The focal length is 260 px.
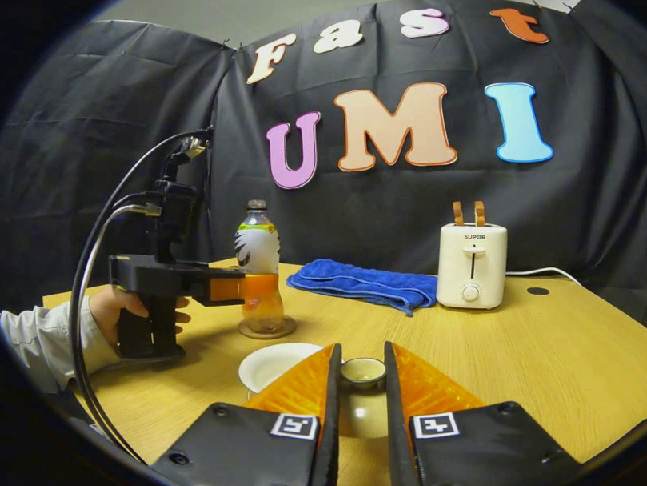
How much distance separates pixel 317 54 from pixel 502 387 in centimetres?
135.9

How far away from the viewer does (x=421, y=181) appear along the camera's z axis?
0.710m

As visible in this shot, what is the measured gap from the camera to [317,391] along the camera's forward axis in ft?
0.308

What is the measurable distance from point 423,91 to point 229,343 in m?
0.925

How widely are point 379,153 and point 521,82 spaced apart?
1.878ft

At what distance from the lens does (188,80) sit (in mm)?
1033

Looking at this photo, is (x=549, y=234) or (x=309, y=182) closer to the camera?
(x=549, y=234)

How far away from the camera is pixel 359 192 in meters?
0.823

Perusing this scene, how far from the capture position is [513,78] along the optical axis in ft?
1.538

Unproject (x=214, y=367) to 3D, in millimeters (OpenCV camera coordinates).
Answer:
(-145, 177, 266)

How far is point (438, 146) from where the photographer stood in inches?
26.10

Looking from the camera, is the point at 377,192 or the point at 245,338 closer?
the point at 245,338

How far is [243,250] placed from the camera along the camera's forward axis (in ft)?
1.132

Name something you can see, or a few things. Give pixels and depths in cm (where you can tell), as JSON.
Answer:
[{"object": "folded blue cloth", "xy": [363, 283], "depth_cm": 55.1}, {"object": "open white teacup", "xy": [275, 363], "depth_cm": 20.1}, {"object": "white toaster", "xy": [471, 265], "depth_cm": 39.0}, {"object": "teacup lid", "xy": [363, 377], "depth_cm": 11.3}, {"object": "bottle", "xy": [257, 261], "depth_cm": 34.6}, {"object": "wooden table", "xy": [571, 357]}]

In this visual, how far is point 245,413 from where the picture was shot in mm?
66

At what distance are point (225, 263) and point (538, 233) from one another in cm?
104.4

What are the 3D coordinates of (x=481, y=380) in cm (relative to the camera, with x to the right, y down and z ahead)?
(16.3, 17.5, 19.9)

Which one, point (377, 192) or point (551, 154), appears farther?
point (377, 192)
